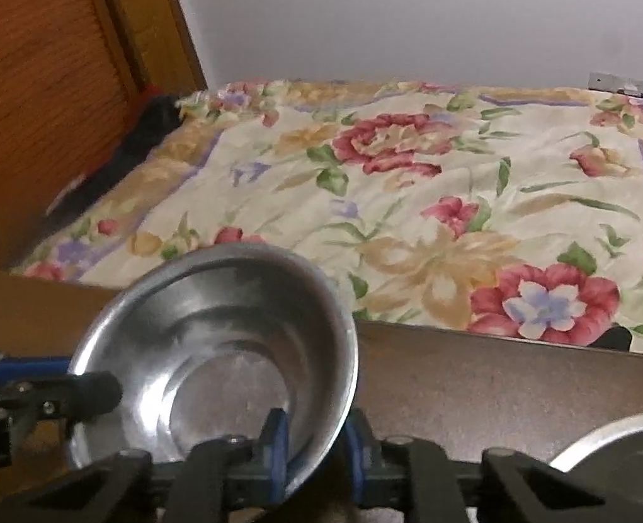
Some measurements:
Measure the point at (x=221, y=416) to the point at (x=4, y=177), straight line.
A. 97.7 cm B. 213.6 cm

A. 97.7 cm

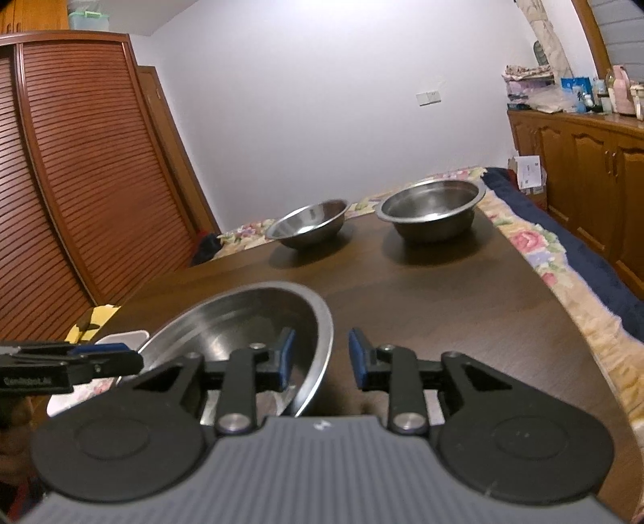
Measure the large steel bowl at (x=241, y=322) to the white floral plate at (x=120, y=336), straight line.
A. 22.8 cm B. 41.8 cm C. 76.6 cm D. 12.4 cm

A. 22.8 cm

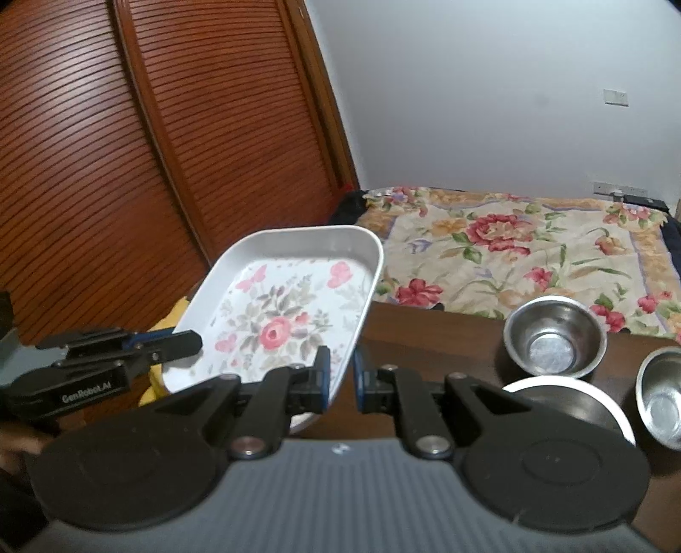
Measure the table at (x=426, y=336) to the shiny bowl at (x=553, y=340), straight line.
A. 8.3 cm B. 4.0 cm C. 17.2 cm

C. 17.2 cm

